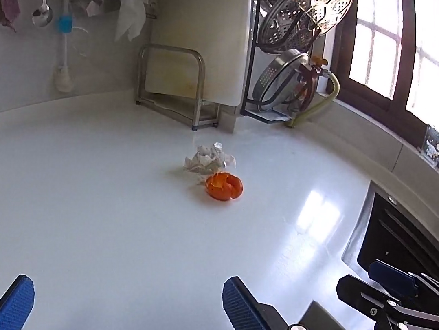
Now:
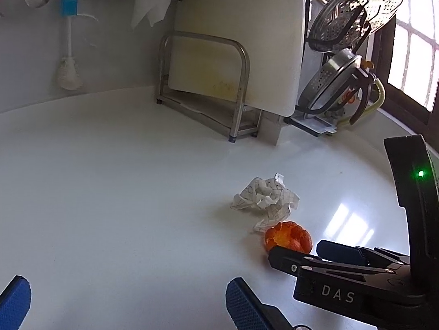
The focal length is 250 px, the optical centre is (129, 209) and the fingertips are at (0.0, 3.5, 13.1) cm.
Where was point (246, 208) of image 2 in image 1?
[195, 169]
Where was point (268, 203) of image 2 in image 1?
[208, 161]
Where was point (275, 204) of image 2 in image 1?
[214, 162]
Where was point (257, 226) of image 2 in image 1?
[201, 177]
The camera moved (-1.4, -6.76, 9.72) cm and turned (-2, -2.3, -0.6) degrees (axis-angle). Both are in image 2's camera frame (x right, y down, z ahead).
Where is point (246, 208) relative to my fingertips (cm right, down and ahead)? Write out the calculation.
Same point in image 1: (195, 169)
Lens distortion: significant, but it mostly cancels in the depth
Corrected for the turn = (195, 169) rotated by (2, 2.3, 0.6) degrees = (207, 160)
Parallax in y = 160 - 208 = -48 px
Pixels from centre = 160 - 209 = -49 px
Depth = (focal length * move down - pixels from centre * move ahead) / parallax = (250 * (-6.76) - (-49) * 9.72) / (-48) = (-1690 - (-476.28)) / (-48) = -1213.72 / (-48) = 25.3 cm
Right of the camera: about 12.9 cm
Down from the camera: about -0.1 cm
Offset = (right, down, depth) - fingertips = (12.9, -0.1, 25.3) - (0.0, 3.5, 13.1) = (12.9, -3.6, 12.2) cm
Is that point where the fingertips would close? no
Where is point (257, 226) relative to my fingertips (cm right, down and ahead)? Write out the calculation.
Same point in image 1: (201, 177)
Lens distortion: significant, but it mostly cancels in the depth
Corrected for the turn = (201, 177) rotated by (2, 2.3, 0.6) degrees = (213, 168)
Parallax in y = 168 - 226 = -58 px
Pixels from centre = 168 - 209 = -41 px
Depth = (focal length * move down - pixels from centre * move ahead) / parallax = (250 * (-6.76) - (-41) * 9.72) / (-58) = (-1690 - (-398.52)) / (-58) = -1291.48 / (-58) = 22.3 cm
Right of the camera: about 12.8 cm
Down from the camera: about 1.7 cm
Offset = (right, down, depth) - fingertips = (12.8, 1.7, 22.3) - (0.0, 3.5, 13.1) = (12.8, -1.8, 9.2) cm
Is that point where the fingertips would close? no
